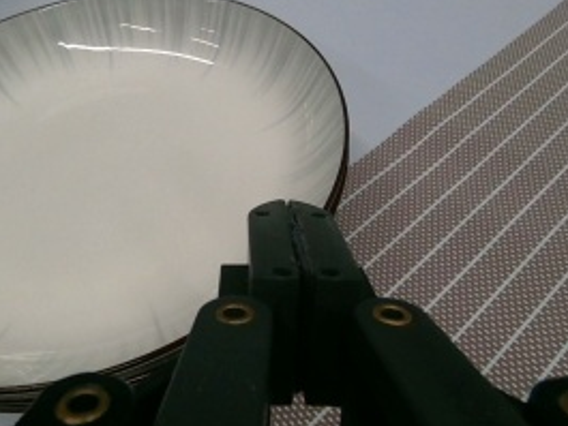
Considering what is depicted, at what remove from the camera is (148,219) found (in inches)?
7.10

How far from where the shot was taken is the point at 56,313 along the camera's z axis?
15.6cm

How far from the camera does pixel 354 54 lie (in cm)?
25.5

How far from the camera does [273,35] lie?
0.19 meters

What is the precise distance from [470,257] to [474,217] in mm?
19

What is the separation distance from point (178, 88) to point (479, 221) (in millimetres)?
139

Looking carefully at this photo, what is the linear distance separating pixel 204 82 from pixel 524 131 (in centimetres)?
14.4

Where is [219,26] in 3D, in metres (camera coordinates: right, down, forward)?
(-0.028, -0.080, 0.200)

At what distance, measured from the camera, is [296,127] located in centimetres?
18.2

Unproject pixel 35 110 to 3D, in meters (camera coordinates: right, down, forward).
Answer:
(-0.117, -0.049, 0.210)

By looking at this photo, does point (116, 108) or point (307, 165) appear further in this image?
point (116, 108)

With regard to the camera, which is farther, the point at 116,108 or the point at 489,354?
the point at 116,108

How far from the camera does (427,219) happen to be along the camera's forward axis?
0.19 metres

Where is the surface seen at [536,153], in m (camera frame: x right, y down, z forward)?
(0.107, -0.025, 0.208)

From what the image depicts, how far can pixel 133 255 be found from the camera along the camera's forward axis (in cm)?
17.0

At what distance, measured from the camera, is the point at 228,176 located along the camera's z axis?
0.615 ft

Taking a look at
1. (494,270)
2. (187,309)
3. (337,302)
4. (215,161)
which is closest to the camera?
(337,302)

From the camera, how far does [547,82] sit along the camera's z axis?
0.24 m

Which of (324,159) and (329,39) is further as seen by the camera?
(329,39)

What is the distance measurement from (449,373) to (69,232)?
6.24 inches

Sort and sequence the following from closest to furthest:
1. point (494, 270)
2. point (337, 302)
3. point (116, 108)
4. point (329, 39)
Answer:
point (337, 302), point (494, 270), point (116, 108), point (329, 39)

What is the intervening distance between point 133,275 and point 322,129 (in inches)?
3.40
